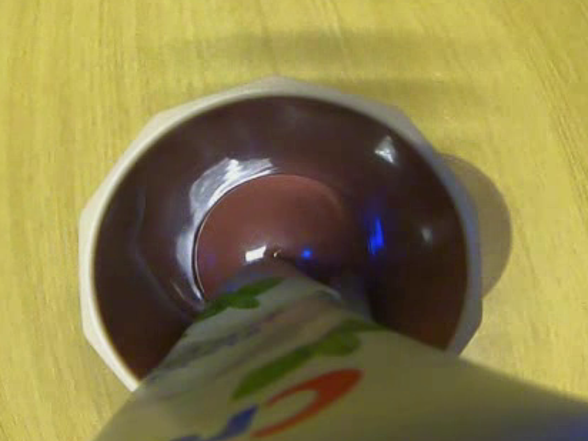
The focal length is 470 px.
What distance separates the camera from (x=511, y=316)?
0.789 ft

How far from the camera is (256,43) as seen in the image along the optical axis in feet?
0.913

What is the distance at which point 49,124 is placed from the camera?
269mm

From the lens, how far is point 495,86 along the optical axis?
26.5 centimetres

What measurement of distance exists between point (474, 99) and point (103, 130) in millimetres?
238

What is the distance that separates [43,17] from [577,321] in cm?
44.8

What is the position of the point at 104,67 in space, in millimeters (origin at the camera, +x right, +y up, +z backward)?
(-129, 116, -275)

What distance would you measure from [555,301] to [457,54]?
190mm

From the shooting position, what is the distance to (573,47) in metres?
0.270

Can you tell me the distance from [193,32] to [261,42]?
0.049m

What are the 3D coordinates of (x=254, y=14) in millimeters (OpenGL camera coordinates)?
(-27, 158, -281)

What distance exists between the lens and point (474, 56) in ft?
0.884

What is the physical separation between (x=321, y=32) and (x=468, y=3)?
114 mm

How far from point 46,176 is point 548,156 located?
323mm

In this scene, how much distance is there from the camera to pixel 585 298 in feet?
0.792

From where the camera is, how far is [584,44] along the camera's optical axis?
0.885 ft

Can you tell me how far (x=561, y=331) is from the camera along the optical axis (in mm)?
239

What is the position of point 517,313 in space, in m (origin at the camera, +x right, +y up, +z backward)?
(0.130, -0.064, -0.241)
